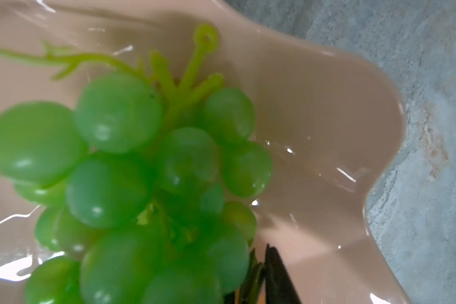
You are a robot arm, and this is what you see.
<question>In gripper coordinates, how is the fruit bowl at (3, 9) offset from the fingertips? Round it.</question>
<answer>0.07 m left, 0.09 m up, 0.01 m forward</answer>
